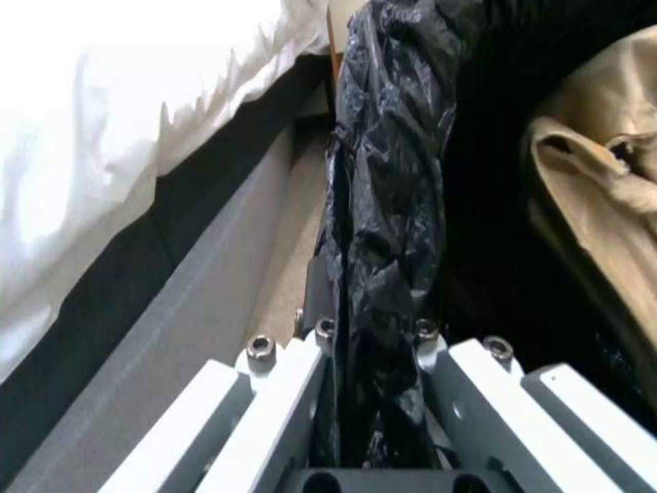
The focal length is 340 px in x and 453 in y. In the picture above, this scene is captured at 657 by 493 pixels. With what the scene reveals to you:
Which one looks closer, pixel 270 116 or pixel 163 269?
pixel 163 269

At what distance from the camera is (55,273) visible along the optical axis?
34.1 cm

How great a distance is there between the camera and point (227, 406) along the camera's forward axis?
0.265ft

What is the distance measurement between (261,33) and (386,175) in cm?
66.1

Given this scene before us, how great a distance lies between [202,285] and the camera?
0.564 m

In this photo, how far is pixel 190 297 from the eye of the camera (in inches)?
21.16

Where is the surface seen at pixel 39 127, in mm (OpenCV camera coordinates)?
(-272, -86, 308)

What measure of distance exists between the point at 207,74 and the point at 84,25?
186 mm

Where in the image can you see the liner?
(382,206)

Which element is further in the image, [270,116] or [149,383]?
[270,116]

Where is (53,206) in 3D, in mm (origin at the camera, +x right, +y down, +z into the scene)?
(-269, -32, 321)

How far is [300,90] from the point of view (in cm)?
101.1

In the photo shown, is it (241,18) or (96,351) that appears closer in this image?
(96,351)

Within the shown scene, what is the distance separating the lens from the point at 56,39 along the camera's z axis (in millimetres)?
325

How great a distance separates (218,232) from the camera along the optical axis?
2.055 feet

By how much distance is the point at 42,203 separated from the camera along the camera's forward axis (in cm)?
31.1

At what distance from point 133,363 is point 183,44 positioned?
34.3cm

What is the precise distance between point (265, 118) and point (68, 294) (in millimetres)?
547
